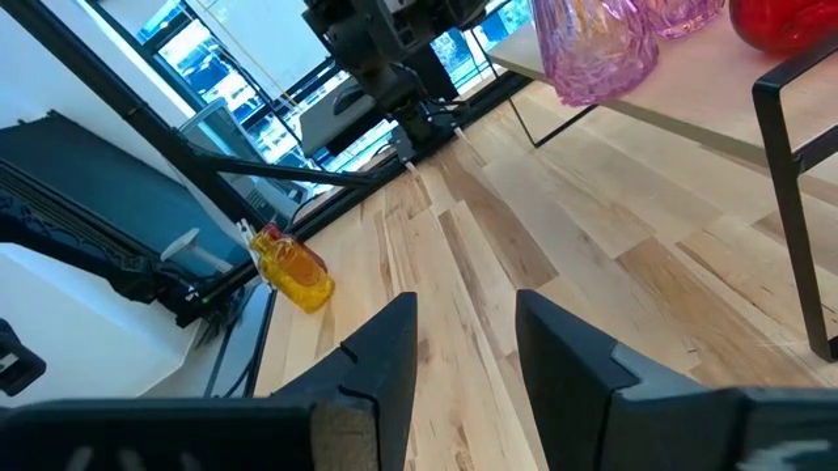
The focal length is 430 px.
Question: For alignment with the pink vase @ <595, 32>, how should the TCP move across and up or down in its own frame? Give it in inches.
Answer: 4 inches to the right, 3 inches up.

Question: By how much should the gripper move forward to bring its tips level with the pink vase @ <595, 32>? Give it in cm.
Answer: Roughly 20 centimeters.

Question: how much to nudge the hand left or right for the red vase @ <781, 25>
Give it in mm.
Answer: 153 millimeters to the right.

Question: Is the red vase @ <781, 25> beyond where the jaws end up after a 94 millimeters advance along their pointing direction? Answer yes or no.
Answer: Yes.

